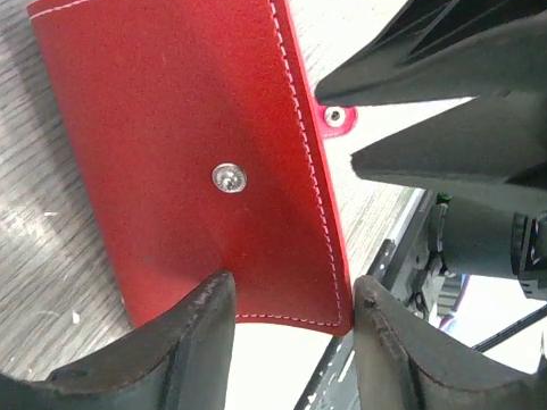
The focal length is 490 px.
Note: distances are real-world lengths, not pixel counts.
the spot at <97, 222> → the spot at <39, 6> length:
6 centimeters
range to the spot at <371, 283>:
13 centimeters
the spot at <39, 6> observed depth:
12 centimeters
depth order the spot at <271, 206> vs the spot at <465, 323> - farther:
the spot at <465, 323>
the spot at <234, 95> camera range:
11 centimeters
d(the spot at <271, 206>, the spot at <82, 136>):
5 centimeters
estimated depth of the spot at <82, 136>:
13 centimeters
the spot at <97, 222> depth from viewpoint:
15 centimeters
